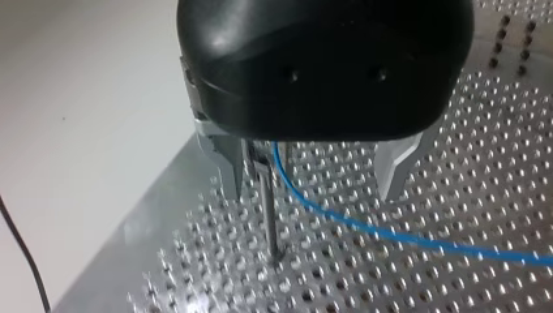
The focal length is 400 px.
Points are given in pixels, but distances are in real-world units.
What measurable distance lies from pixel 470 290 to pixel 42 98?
0.467 metres

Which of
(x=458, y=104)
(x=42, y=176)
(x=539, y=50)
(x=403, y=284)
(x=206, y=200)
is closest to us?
(x=403, y=284)

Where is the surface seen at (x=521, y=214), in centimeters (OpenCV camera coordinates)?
(20.7, 4.2, 34.3)

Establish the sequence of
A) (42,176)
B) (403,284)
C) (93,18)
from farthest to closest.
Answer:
(93,18)
(42,176)
(403,284)

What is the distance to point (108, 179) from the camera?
379 mm

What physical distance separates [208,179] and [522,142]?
0.309 meters

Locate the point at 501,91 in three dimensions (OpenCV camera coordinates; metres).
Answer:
(0.240, -0.079, 0.431)

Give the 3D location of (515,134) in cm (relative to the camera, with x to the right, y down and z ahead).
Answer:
(23.6, -3.0, 39.9)

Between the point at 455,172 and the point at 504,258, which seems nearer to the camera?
the point at 504,258

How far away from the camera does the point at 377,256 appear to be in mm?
322

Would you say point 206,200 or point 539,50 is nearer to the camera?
point 206,200

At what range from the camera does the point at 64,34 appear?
513 millimetres

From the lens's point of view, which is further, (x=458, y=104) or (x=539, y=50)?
(x=539, y=50)

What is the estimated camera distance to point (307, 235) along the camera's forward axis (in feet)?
1.098

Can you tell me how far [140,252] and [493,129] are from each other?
35.4cm

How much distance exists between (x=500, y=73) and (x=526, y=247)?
215 mm

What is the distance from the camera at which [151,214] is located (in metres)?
0.352

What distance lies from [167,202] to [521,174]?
327 millimetres

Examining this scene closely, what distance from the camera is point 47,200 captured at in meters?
0.367

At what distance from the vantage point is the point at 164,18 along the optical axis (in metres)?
0.536

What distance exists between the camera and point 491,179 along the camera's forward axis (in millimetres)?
366

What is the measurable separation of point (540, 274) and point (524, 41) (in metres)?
0.302

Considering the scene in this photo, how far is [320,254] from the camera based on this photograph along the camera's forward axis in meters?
0.324
